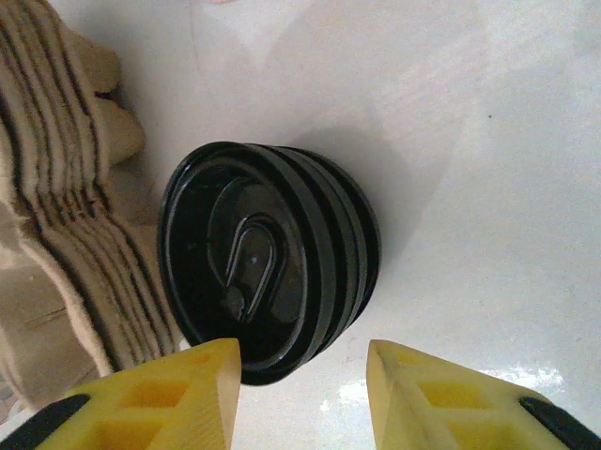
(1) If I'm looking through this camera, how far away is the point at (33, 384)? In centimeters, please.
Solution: Around 20.5 centimeters
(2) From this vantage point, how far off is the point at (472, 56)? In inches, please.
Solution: Around 5.0 inches
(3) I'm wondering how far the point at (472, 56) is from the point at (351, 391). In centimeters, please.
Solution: Around 16.5 centimeters
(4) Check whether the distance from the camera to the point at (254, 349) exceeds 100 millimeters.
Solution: Yes
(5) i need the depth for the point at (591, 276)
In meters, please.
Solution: Around 0.129 meters
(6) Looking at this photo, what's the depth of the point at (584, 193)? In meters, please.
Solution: Around 0.123 meters
